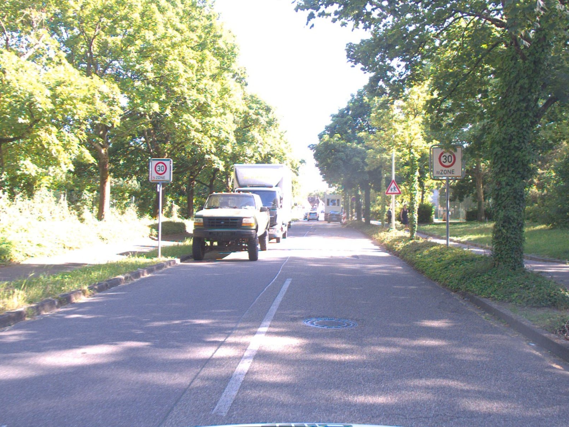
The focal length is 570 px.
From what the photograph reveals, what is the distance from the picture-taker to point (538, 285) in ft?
32.9

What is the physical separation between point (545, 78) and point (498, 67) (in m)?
1.12

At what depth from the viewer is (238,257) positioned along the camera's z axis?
18.6m

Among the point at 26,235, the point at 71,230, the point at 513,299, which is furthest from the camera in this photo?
the point at 71,230

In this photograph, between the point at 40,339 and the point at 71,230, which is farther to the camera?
the point at 71,230

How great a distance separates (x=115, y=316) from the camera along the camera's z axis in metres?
8.40

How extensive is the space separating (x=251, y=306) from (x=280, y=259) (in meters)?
8.72

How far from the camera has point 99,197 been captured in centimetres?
2637

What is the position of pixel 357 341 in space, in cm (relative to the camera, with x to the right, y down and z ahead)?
(86, 144, 680)

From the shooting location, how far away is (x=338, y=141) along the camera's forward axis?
44844 mm

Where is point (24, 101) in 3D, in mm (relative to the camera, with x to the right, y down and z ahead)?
(-6340, -2589, 13886)

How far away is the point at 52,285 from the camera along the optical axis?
1005cm

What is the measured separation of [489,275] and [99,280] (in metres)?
7.64

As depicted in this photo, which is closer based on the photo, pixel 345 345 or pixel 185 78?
pixel 345 345

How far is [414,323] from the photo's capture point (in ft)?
26.5

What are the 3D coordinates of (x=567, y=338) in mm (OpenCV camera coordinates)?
(3386, 1432, 6933)

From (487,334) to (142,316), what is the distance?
4.86 metres

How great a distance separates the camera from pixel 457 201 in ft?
219

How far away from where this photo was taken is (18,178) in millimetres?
19329

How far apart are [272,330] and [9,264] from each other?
9.98 metres

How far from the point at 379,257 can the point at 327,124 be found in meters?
29.2

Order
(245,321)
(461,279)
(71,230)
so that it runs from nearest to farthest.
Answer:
(245,321)
(461,279)
(71,230)

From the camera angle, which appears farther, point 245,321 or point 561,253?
point 561,253
